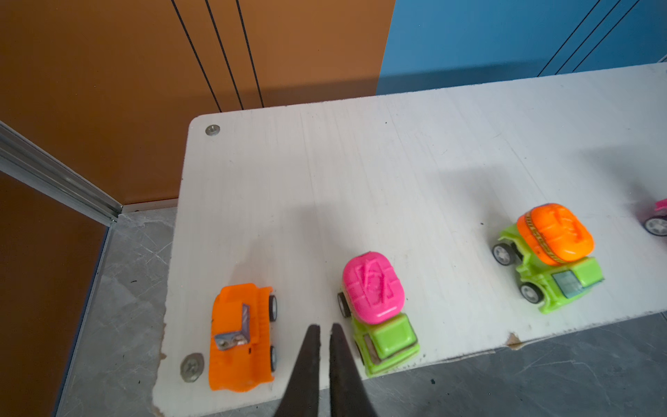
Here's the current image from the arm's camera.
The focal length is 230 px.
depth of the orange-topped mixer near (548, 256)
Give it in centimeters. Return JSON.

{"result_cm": 12.3}

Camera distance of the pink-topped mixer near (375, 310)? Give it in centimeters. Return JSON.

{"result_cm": 10.3}

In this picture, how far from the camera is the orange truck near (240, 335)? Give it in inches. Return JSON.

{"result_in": 4.1}

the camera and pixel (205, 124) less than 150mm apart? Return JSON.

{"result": false}

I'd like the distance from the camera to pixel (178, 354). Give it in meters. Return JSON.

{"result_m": 0.125}

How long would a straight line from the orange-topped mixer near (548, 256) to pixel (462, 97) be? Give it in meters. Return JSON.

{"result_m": 0.154}

